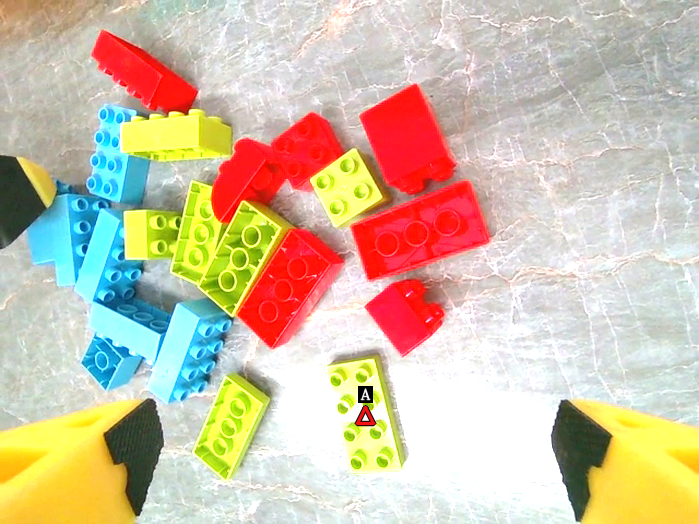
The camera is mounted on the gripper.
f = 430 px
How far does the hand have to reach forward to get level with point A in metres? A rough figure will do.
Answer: 0.11 m.
